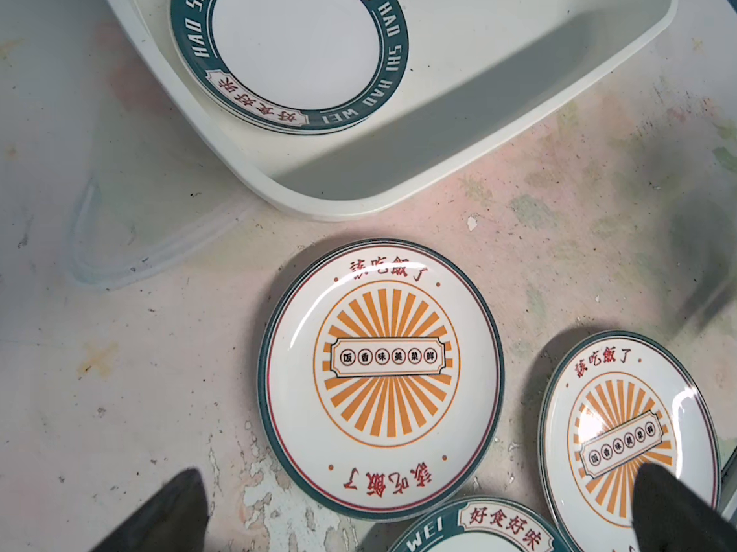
(1) Do you need to move left to be aligned with the lettered plate at (380, 374)?
A. No
B. Yes
Solution: B
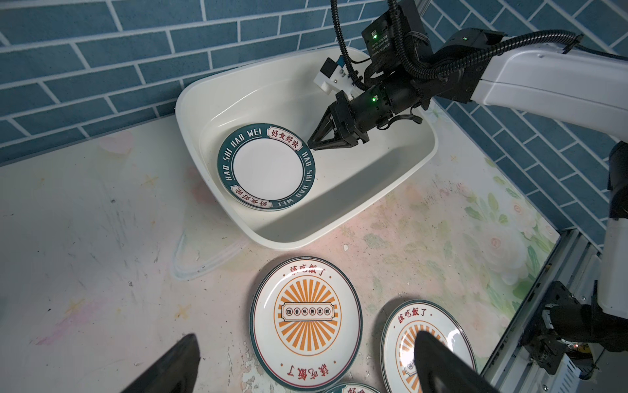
(2) Do you need to move left to be aligned with the lettered plate at (267, 171)?
A. No
B. Yes
Solution: B
